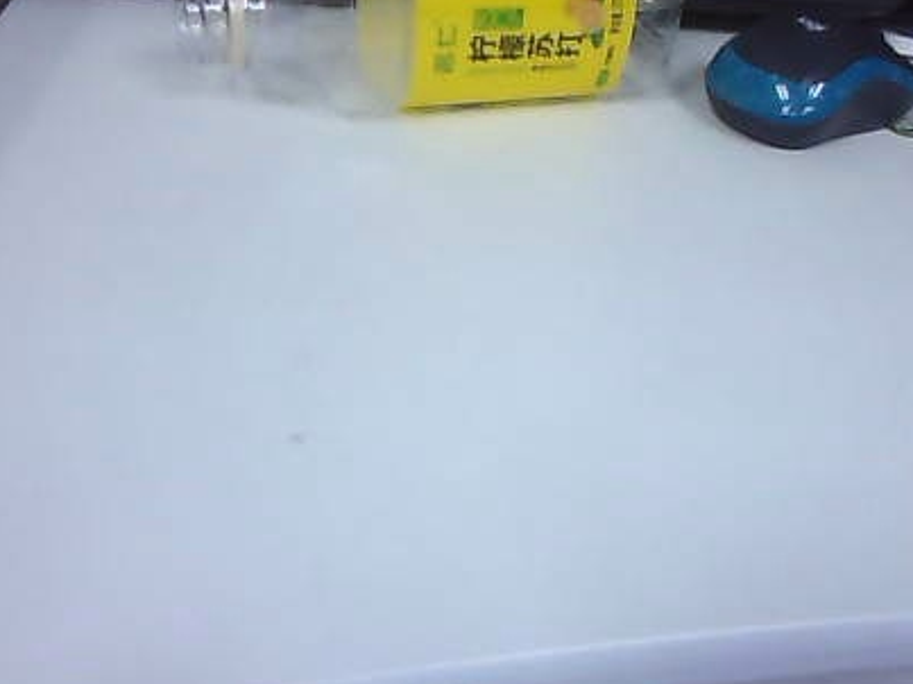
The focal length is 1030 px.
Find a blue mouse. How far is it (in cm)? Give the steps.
Location: (798, 80)
Edges: (711, 101), (895, 54)
Span in the image = sqrt((895 - 711)^2 + (101 - 54)^2) = 190 px
Actual span: about 7.3 cm
Distance from the camera = focal length * actual span / span in the image = 1030 * 7.3 / 190 = 39.6 cm
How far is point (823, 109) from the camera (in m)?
0.373
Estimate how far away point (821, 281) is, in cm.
31.5
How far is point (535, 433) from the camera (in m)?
0.244
